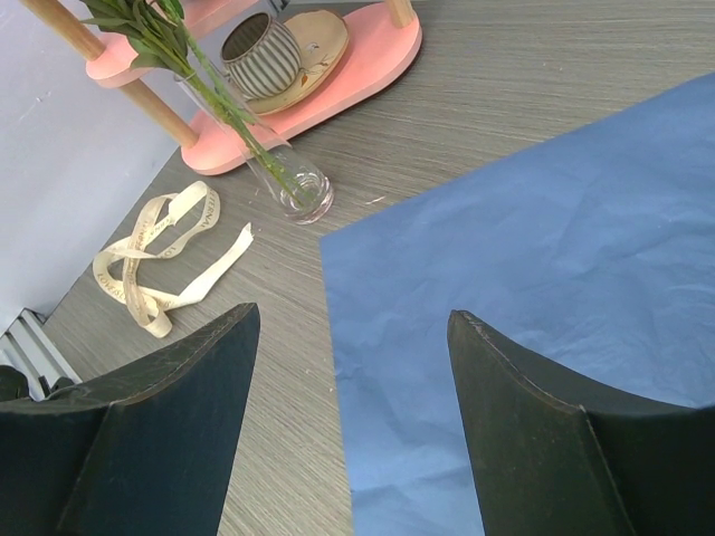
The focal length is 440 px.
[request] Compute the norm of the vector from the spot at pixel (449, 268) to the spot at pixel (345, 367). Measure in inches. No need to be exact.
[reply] Roughly 5 inches.
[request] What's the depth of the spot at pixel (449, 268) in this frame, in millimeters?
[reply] The depth is 420 millimeters.
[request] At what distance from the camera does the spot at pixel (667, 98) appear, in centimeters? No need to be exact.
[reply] The camera is 40 centimeters from the spot at pixel (667, 98).
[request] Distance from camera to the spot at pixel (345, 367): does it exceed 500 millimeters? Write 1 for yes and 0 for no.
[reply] 0
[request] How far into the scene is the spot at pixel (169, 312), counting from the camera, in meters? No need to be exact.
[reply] 0.56 meters, roughly.
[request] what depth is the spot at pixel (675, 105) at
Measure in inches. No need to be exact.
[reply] Estimated at 16 inches.
